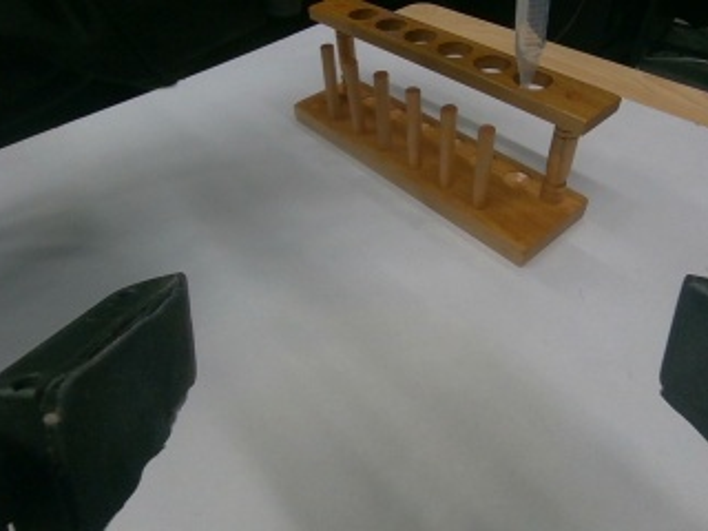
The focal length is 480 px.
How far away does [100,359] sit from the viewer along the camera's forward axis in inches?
2.48

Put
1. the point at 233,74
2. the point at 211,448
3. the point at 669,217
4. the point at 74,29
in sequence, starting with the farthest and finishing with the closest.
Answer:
1. the point at 233,74
2. the point at 669,217
3. the point at 211,448
4. the point at 74,29

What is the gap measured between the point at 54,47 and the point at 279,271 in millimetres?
158

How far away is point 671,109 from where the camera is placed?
42.1cm

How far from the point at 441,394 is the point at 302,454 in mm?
73

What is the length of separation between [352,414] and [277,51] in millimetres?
426

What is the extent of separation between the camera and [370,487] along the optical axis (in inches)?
8.28

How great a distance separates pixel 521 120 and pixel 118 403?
1.295 feet

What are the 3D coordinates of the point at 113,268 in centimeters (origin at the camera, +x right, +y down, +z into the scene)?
(-15.4, 0.2, 31.8)

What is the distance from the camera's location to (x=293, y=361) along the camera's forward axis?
0.847ft

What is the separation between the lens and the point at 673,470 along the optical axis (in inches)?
7.96

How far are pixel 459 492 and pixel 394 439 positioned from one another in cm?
3.6

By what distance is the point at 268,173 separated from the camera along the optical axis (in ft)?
1.23

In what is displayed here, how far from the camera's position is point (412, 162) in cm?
33.4

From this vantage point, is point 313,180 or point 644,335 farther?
point 313,180

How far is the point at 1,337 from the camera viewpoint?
0.938ft

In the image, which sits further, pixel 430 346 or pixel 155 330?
pixel 430 346

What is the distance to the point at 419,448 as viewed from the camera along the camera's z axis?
0.723ft

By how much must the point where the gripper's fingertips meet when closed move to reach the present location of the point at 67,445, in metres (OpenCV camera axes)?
(-0.048, 0.015, -0.054)

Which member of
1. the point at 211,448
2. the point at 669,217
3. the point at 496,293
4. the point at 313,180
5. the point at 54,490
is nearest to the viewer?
the point at 54,490

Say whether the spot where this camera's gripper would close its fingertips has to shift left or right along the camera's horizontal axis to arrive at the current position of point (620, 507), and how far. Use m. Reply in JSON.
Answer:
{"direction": "right", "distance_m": 0.097}

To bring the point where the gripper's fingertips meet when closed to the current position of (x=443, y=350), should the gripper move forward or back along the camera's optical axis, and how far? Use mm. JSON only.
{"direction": "forward", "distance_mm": 142}

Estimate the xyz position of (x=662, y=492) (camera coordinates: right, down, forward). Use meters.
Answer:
(0.131, 0.097, 0.197)

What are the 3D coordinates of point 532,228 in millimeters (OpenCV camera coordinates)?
(109, -22, 288)

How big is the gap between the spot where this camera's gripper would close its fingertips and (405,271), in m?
0.18

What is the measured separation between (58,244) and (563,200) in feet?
1.11

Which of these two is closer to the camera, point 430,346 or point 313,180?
point 430,346
